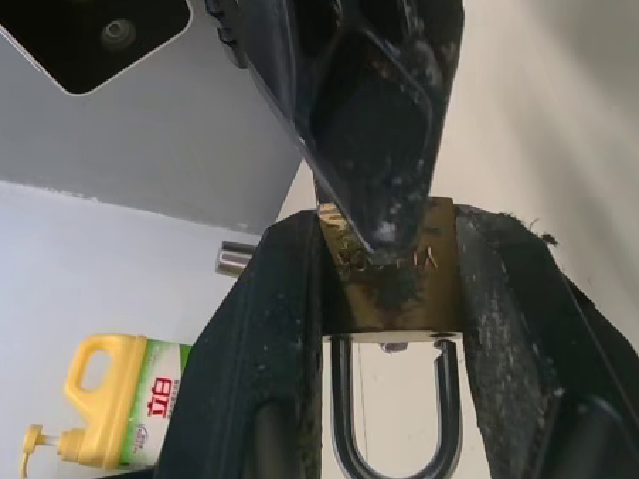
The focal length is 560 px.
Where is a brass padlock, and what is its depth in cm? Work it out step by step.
Location: (414, 295)
Edge pixels: (336, 270), (457, 264)
Apparent size = √((457 - 336)² + (270 - 264)²) = 121 px
Physical size ≈ 1.9 cm
Depth = focal length × physical size / apparent size = 560 × 1.9 / 121 = 8.8 cm
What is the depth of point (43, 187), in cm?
77.2
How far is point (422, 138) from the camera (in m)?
0.074
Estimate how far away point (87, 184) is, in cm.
77.1
